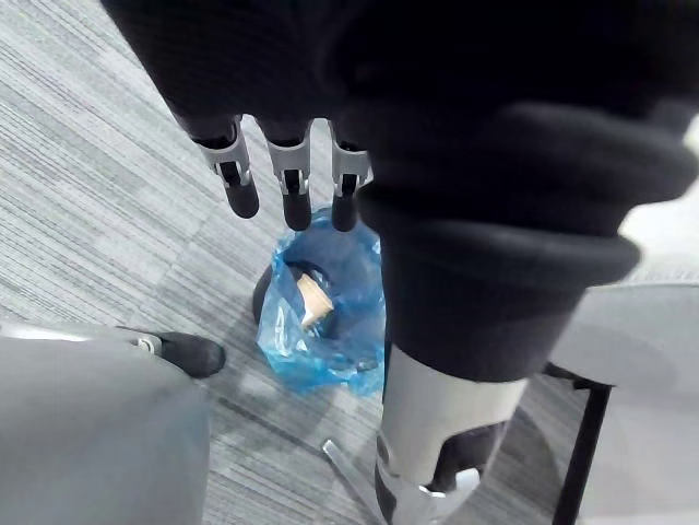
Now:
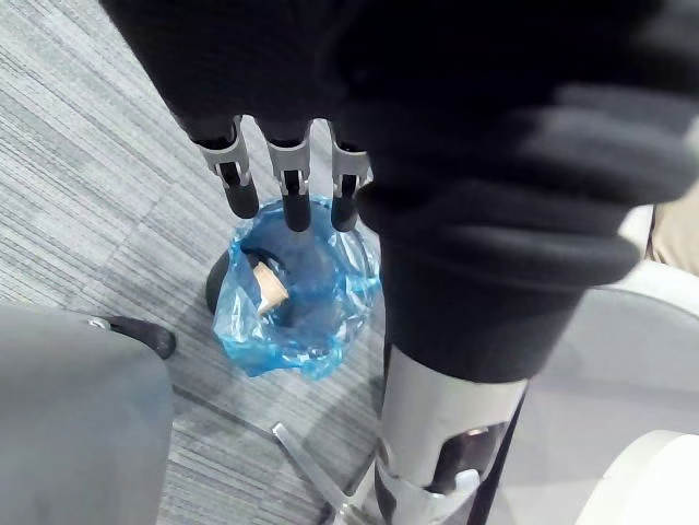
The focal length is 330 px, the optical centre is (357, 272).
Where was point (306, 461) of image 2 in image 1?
[358, 480]
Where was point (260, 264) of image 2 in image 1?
[304, 276]
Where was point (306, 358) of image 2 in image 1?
[353, 371]
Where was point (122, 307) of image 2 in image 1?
[176, 323]
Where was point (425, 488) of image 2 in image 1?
on the gripper
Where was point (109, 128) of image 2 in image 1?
[161, 154]
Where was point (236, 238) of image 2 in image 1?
[278, 250]
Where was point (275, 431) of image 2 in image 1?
[325, 448]
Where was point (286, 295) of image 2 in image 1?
[331, 307]
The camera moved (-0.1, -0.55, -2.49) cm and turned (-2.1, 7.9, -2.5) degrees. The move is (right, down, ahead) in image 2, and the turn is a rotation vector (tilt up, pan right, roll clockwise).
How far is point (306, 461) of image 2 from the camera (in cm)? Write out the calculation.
Match in image 1: (358, 480)
Lens distortion: small
With the camera's turn undone = (358, 480) rotated by (2.1, -7.9, 2.5) degrees = (304, 464)
Disparity in y = 464 - 461 = 3 px, too small to triangulate
Depth ≈ 64.4 cm
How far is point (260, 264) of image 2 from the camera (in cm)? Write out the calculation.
Match in image 1: (304, 276)
Lens distortion: small
With the camera's turn undone = (304, 276) rotated by (2.1, -7.9, 2.5) degrees = (256, 260)
Disparity in x = 256 - 260 = -4 px, too small to triangulate
Depth ≈ 58.3 cm
